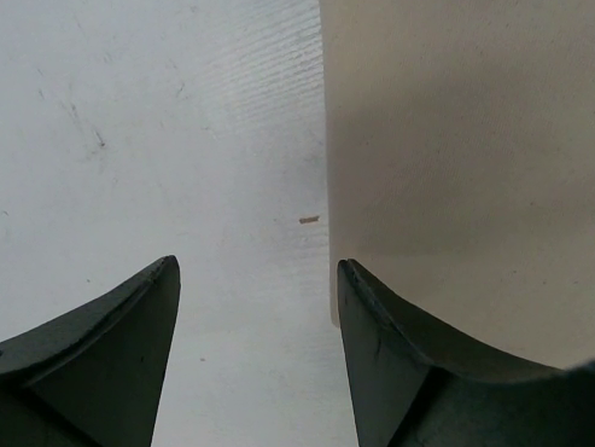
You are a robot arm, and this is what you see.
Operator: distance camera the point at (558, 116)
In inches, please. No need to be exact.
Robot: 8 inches
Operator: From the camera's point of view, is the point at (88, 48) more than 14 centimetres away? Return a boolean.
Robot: true
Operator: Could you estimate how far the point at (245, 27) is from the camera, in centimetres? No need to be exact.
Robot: 22 centimetres
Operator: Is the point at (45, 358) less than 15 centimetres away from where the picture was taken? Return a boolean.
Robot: true
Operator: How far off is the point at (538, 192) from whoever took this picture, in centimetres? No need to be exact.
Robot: 21 centimetres
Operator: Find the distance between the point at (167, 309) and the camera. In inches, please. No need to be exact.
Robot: 5 inches
